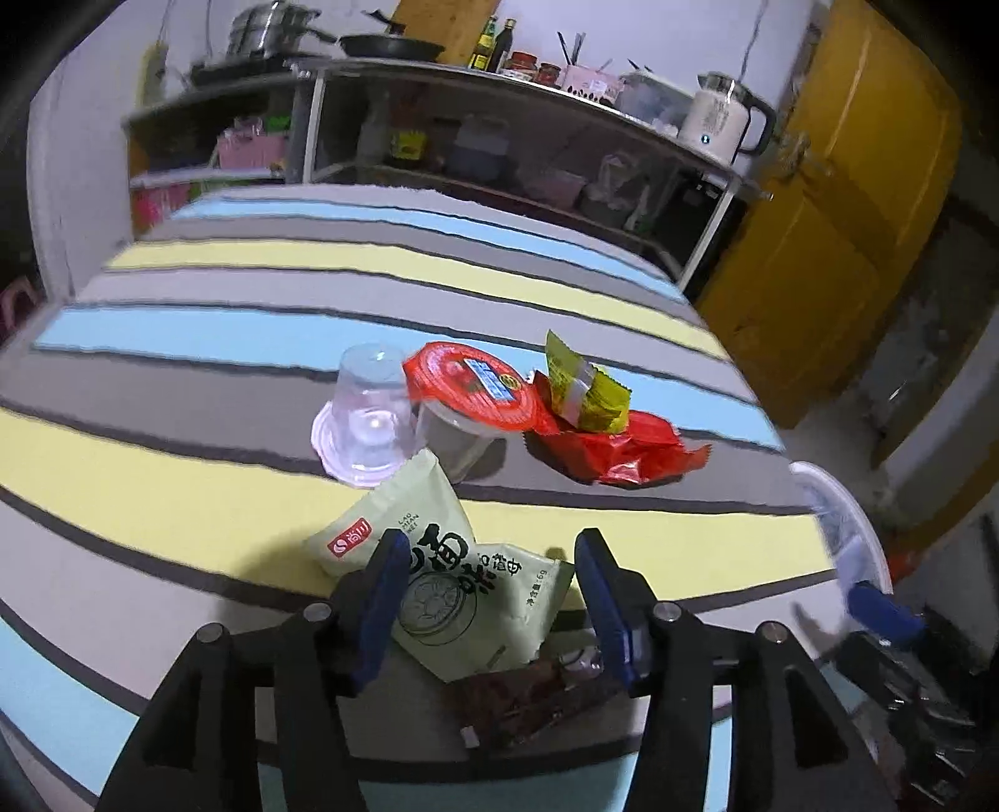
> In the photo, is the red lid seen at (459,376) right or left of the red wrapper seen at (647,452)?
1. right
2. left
2
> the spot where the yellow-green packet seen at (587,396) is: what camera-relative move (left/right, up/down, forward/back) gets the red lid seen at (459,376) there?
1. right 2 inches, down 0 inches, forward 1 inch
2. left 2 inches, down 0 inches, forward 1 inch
1
